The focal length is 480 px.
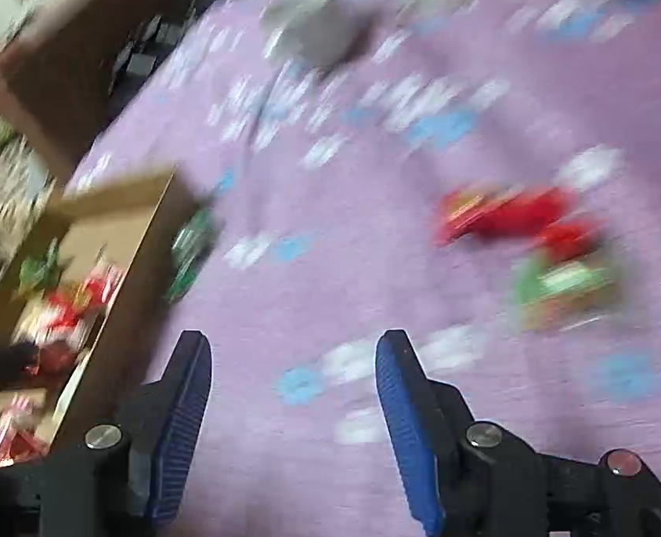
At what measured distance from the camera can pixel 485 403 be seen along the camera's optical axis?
19.4 cm

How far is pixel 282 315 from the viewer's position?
0.27 metres

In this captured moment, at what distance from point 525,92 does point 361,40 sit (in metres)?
0.18

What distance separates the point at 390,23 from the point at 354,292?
286 mm

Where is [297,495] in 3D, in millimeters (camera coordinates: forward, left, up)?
(204, 13, -104)

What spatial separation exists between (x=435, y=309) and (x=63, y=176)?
1.51 meters

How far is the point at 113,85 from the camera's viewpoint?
1370mm

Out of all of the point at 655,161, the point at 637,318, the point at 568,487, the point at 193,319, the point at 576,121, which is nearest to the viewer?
the point at 568,487

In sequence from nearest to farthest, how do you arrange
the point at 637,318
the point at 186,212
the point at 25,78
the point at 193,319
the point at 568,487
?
the point at 568,487 < the point at 637,318 < the point at 193,319 < the point at 186,212 < the point at 25,78

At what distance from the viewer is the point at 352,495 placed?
0.636 feet

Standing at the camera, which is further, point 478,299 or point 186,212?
point 186,212

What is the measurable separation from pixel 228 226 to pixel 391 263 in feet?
0.44

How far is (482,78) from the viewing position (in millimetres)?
311

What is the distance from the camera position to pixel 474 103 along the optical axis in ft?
0.98

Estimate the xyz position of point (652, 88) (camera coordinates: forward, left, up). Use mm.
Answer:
(237, -205, 104)

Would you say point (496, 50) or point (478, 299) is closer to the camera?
point (478, 299)

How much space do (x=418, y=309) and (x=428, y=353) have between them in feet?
0.09

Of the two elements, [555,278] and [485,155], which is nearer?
[555,278]

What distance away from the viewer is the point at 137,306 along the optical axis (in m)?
0.31

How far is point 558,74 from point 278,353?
0.25m

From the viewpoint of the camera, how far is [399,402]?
101 millimetres

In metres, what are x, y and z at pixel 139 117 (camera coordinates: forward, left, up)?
(0.544, 0.237, 0.185)

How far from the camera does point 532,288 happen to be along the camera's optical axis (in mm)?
205
